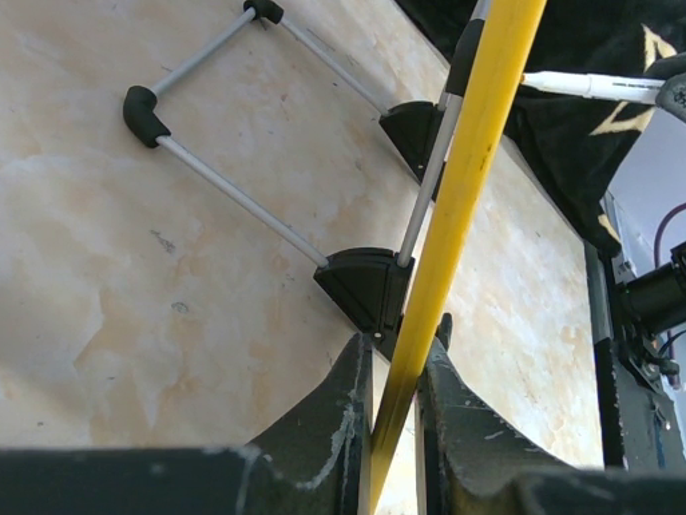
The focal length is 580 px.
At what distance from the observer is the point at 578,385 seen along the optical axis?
416mm

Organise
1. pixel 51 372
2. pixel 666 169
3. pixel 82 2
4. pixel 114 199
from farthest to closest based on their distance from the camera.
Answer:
pixel 666 169 > pixel 82 2 > pixel 114 199 > pixel 51 372

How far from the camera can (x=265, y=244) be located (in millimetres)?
247

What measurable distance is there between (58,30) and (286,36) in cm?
15.4

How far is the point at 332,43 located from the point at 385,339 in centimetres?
22.9

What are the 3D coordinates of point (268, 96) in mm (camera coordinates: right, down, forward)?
(-38, -83, 304)

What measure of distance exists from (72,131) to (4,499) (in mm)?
195

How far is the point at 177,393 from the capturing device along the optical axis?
0.183 m

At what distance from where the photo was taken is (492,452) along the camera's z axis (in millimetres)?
74

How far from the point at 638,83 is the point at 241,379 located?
0.666 ft

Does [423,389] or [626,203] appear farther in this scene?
[626,203]

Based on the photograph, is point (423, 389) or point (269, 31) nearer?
point (423, 389)

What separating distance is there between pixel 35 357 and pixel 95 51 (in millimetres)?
129

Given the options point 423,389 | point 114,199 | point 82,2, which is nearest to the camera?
point 423,389

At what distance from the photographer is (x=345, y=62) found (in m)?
0.394

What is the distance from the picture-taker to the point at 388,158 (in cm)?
36.9

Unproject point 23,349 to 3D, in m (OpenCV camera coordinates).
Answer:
(-0.083, 0.024, 0.158)

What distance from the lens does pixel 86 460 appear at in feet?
0.114

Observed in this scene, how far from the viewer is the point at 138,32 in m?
0.256

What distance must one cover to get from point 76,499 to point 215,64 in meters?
0.278

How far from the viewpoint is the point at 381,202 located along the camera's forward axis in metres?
0.336

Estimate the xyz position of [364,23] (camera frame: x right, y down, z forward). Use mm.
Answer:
(18, -182, 453)
